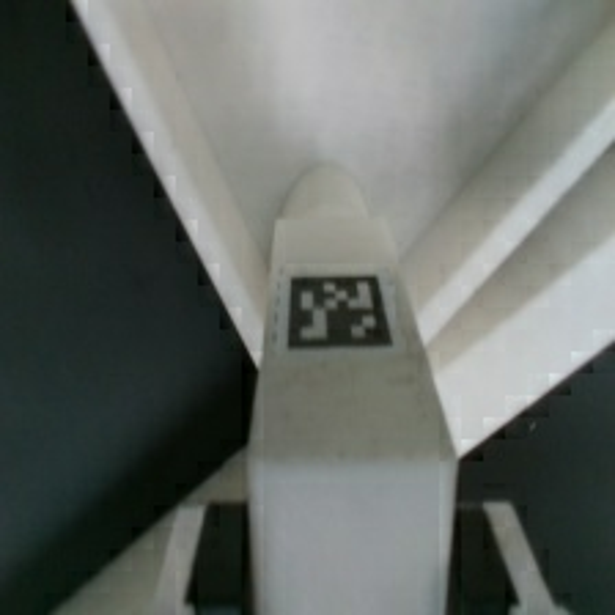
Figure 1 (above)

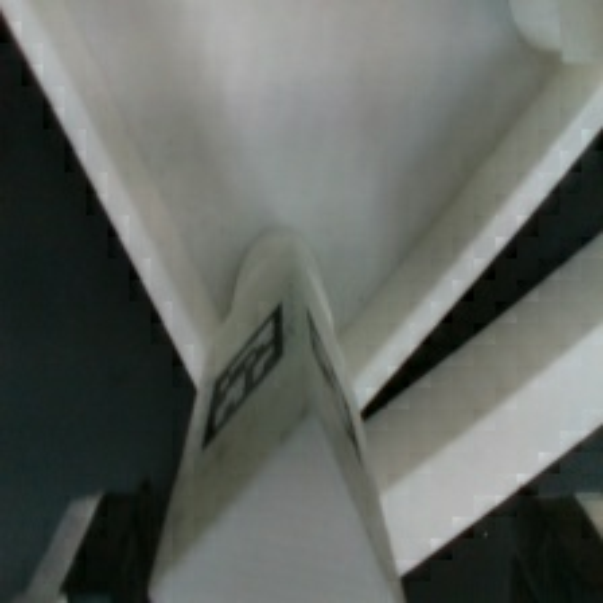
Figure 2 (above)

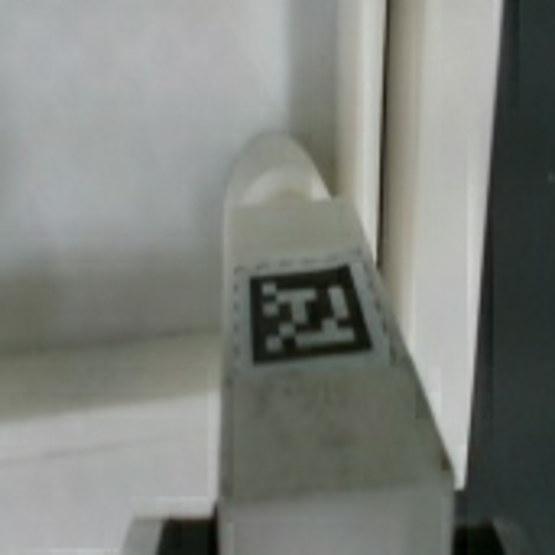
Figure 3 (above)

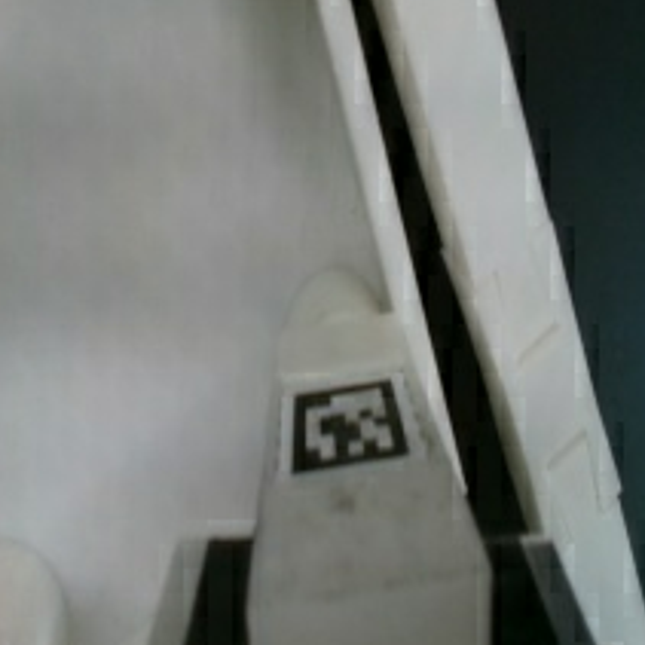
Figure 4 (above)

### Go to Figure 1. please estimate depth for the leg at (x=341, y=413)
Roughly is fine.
7 centimeters.

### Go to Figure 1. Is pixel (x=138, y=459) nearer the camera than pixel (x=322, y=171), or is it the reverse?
Pixel (x=322, y=171).

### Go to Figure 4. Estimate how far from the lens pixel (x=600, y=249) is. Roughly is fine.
15 centimeters.

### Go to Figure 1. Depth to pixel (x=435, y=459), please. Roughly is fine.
6 centimeters.

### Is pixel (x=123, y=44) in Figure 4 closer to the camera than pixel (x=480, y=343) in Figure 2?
Yep.

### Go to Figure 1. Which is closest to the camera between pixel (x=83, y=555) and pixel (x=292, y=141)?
Pixel (x=292, y=141).

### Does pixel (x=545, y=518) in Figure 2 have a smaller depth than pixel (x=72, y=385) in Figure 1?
Yep.

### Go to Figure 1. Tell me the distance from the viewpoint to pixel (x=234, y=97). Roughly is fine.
14 centimeters.

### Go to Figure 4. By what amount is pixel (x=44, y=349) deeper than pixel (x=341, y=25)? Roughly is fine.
4 centimeters.

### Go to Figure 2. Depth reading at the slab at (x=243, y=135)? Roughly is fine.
15 centimeters.

